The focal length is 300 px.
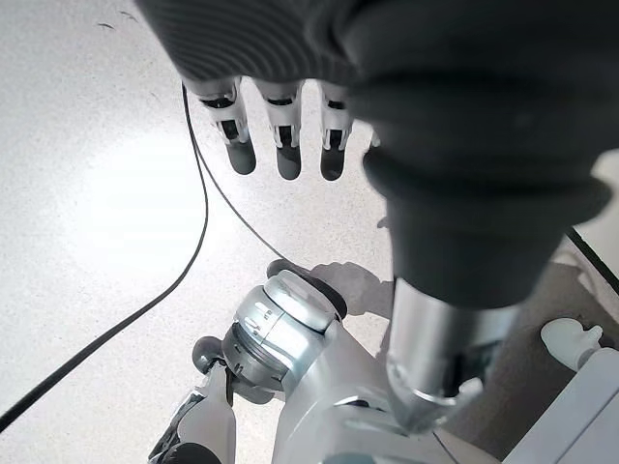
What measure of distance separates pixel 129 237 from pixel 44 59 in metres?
0.377

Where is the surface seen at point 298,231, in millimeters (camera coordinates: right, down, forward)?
(-14, -55, 662)

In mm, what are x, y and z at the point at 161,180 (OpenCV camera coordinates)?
(-294, -155, 615)

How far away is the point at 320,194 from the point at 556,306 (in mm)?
612

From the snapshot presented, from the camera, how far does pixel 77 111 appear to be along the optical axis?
1.962 ft

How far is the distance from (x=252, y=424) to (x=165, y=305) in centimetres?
32.7

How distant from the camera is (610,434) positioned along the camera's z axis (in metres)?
0.489

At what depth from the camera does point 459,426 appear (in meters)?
0.691

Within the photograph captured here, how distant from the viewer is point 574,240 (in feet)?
2.300

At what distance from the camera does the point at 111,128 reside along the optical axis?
1.976ft

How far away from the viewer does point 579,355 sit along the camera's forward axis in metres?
0.645

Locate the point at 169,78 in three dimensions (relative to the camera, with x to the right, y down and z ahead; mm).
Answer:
(-267, -350, 599)

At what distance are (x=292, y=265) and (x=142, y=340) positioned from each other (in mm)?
355

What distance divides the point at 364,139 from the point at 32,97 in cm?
67.6

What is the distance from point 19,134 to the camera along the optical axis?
23.55 inches

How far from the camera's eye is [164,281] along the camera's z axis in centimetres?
63.2

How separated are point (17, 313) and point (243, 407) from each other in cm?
50.6

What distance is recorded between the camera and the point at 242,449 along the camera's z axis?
2.207 feet
